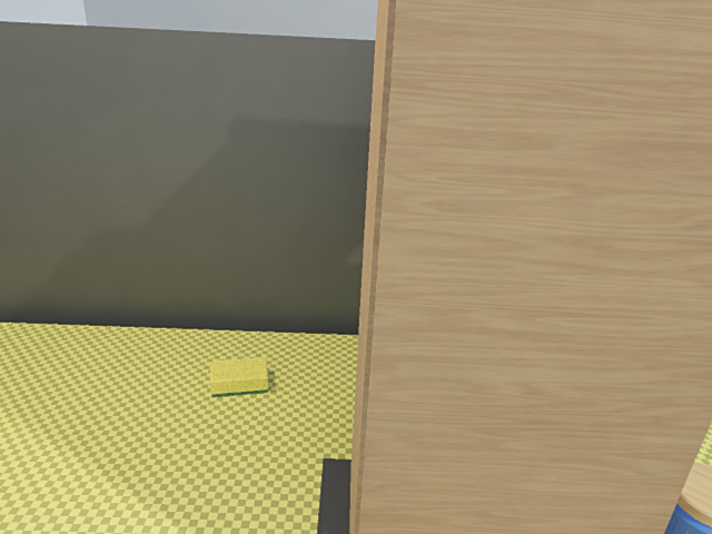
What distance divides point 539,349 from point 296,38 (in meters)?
0.688

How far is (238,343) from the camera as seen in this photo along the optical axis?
1.006 meters

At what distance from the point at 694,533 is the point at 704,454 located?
1.084ft

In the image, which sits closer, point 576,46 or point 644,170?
point 576,46

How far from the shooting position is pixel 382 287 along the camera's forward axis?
0.359 metres

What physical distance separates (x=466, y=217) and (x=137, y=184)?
790 millimetres

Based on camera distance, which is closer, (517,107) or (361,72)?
(517,107)

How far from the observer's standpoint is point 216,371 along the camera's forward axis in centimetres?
86.9

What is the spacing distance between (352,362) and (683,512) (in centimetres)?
55.9

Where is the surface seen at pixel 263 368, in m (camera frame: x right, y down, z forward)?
(-0.158, 0.173, 0.881)

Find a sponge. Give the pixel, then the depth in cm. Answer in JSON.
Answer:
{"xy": [238, 377], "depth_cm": 85.6}

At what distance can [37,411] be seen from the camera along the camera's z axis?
0.809 meters

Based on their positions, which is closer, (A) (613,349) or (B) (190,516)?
(A) (613,349)

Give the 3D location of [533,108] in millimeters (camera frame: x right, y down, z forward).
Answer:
(105, -94, 309)

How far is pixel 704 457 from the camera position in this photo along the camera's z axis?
78.5cm

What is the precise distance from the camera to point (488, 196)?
13.06 inches

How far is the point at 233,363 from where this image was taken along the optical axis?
2.924 feet

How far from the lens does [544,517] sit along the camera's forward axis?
45.2 cm
